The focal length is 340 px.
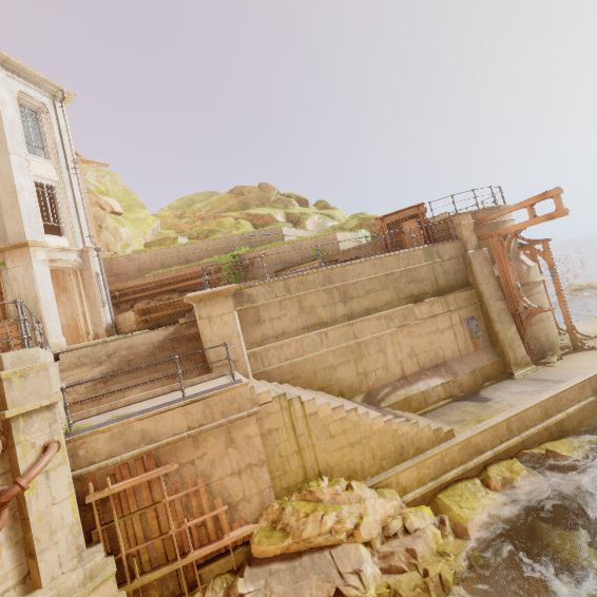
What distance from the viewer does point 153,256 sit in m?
19.6

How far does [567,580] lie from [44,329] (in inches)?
687

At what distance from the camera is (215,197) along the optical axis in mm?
33724

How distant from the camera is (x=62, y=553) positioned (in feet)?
20.4

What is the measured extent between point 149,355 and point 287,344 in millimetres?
4398

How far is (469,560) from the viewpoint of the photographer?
788 cm

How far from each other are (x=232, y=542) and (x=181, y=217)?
1137 inches

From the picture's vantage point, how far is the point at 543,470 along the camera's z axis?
10295mm

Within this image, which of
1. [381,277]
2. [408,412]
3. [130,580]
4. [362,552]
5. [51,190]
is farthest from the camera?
[51,190]

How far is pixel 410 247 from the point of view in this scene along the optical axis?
48.8 feet

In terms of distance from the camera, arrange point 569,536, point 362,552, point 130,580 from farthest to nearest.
point 569,536 > point 362,552 > point 130,580

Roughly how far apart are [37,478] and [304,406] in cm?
535

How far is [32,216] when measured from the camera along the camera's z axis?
560 inches

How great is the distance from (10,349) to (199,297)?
9271 mm

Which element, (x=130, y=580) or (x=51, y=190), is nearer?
(x=130, y=580)

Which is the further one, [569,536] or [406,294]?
[406,294]

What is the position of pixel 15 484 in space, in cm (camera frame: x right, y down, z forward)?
(-447, 293, 554)

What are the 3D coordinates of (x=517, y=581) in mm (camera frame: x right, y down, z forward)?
(4651, 5987, 7392)

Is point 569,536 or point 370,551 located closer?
point 370,551

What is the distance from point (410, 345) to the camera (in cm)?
1287

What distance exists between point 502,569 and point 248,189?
31337 mm

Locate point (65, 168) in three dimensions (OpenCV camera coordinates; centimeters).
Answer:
(-1140, -642, 1644)

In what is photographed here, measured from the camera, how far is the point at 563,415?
11.0 m
